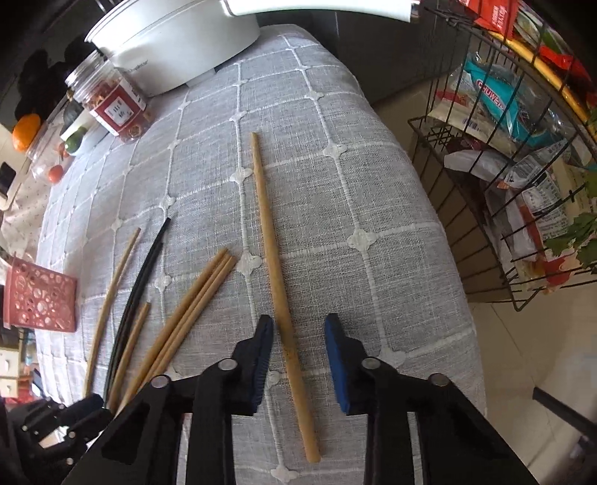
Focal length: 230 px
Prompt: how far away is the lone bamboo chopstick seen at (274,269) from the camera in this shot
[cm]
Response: ~13.2 centimeters

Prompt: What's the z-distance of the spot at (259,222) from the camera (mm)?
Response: ~146 millimeters

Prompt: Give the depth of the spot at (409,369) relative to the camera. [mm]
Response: ~105 millimeters

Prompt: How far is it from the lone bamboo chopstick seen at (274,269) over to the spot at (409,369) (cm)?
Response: ~9.5 centimeters

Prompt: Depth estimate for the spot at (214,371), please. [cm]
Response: ~7.2 centimeters

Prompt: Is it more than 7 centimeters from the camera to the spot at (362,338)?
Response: yep

